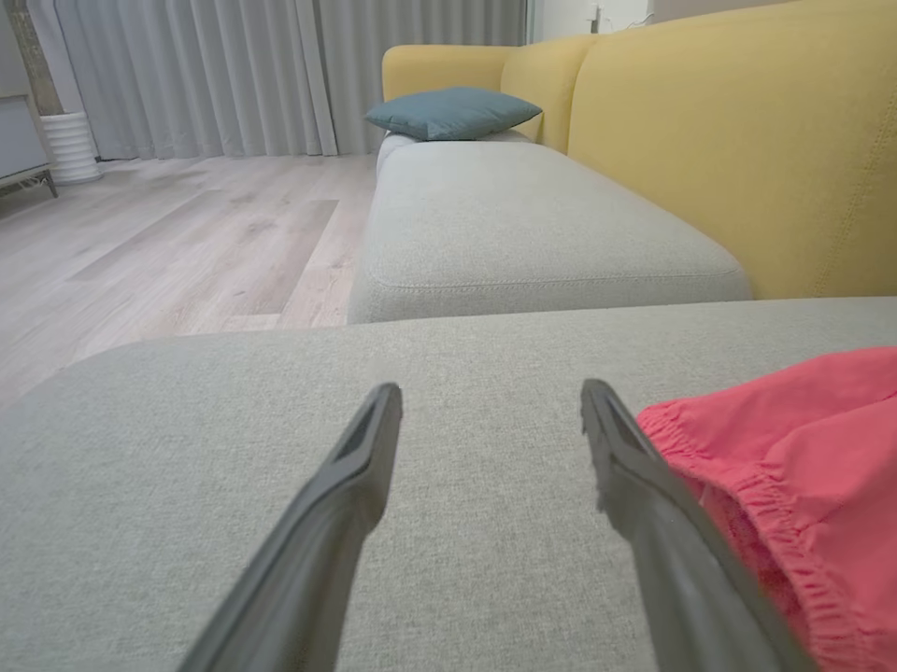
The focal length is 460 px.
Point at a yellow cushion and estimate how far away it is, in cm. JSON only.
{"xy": [839, 127], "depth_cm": 52.9}
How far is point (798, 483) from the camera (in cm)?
15.8
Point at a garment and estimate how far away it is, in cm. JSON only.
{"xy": [885, 460], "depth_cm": 15.9}
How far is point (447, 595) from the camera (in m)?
0.183
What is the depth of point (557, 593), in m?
0.184
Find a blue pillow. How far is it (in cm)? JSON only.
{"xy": [462, 113], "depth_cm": 150.5}
